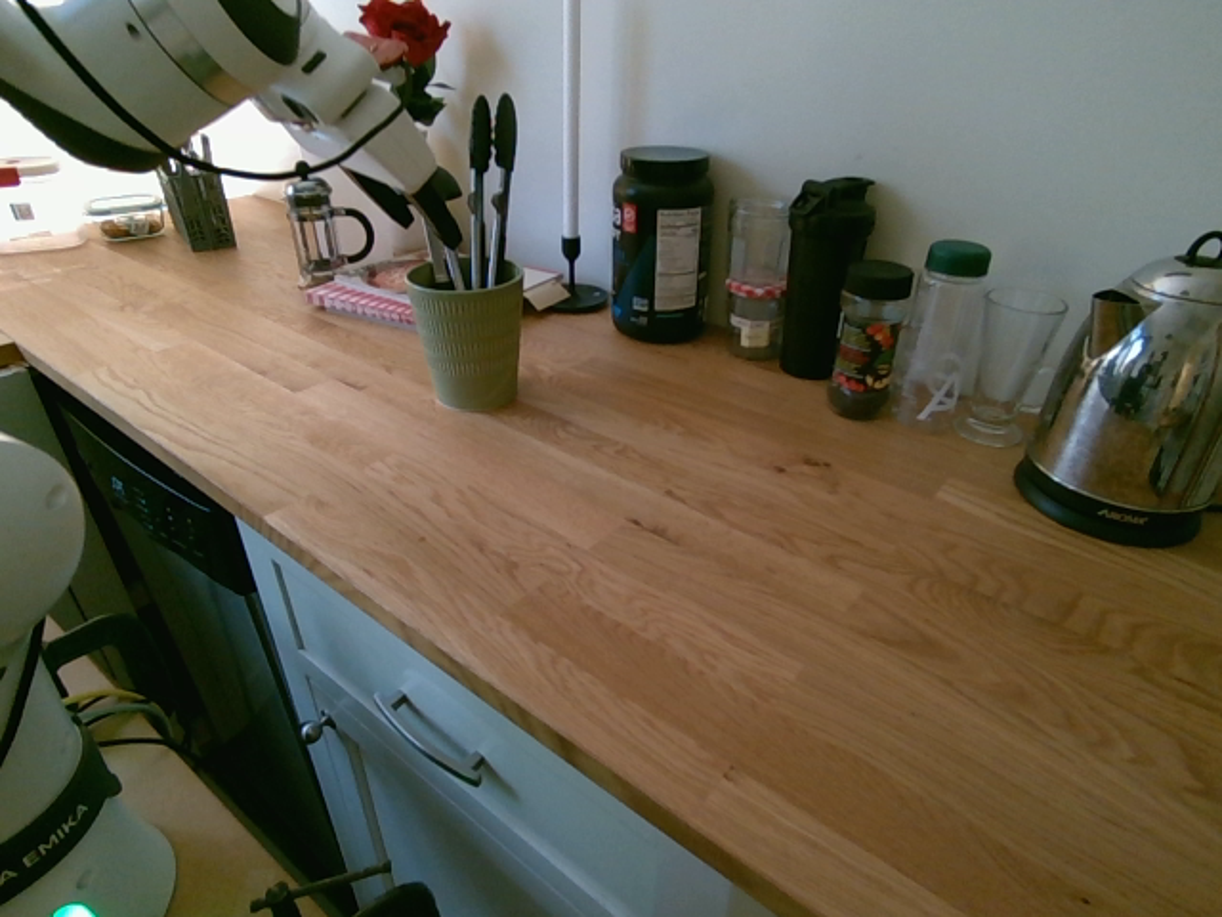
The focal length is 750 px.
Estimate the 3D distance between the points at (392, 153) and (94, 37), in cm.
19.6
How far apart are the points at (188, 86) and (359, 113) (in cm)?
12.7
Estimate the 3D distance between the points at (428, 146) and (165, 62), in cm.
19.4
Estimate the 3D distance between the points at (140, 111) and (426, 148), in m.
0.199
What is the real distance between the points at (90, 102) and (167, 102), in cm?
4.6
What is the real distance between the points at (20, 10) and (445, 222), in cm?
32.4
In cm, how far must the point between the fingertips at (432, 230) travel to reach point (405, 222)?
4.0
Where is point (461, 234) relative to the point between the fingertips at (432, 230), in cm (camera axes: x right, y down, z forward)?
3.5, 1.3, -2.9
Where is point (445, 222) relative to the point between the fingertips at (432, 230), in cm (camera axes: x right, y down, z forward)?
2.5, 0.8, -5.1
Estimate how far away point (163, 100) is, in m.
0.479
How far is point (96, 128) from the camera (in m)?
0.490
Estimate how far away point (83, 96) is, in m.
0.474
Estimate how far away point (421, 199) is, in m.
0.668
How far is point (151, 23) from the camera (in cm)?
44.7
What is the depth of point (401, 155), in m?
0.594
